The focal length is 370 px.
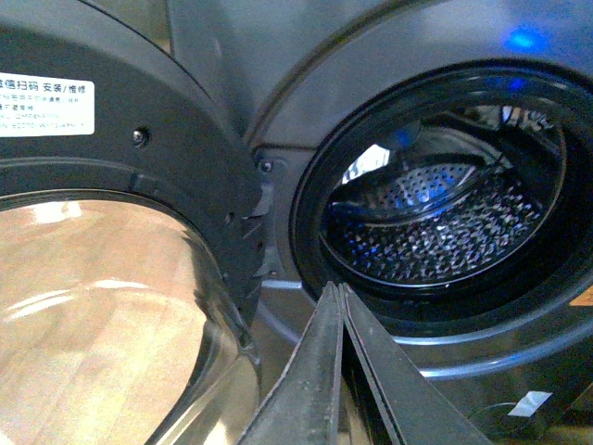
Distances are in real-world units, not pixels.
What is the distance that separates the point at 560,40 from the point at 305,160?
0.227 m

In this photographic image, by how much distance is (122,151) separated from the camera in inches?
8.40

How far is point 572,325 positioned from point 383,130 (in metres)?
0.390

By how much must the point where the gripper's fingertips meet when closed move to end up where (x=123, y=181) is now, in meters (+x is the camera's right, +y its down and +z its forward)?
(-0.112, -0.046, 0.116)

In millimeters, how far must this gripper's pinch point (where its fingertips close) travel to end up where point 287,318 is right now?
397

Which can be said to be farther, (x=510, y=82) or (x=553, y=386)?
(x=553, y=386)

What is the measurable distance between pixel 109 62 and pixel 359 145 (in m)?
0.222

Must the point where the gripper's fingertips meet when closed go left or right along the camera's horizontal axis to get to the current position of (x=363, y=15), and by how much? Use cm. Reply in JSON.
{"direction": "right", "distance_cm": 4.0}

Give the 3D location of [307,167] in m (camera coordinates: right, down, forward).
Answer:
(0.011, -0.059, 0.363)

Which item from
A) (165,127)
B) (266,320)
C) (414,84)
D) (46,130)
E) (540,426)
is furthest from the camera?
(540,426)

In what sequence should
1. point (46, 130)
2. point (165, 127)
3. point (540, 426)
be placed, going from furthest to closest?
point (540, 426) > point (165, 127) > point (46, 130)

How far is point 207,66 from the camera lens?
1.032 feet

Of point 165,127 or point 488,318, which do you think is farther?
point 488,318

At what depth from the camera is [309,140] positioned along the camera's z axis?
342mm

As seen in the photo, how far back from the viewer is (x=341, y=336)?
0.258ft

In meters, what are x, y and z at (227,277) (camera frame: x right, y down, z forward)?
(-0.063, 0.046, 0.339)

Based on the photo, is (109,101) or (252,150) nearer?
(109,101)

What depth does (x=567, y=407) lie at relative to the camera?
599 mm

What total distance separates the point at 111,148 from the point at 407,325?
46.3 centimetres

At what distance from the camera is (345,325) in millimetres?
82

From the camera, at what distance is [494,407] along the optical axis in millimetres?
598

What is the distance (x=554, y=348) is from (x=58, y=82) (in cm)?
61.5

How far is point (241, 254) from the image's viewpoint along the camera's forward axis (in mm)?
353

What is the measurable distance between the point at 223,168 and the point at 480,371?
0.482m

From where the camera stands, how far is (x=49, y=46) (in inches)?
6.45

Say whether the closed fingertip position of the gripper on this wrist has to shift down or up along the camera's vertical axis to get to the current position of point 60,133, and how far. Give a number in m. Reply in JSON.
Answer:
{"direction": "up", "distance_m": 0.065}

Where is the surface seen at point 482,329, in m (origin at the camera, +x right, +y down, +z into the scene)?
(0.257, 0.140, 0.506)
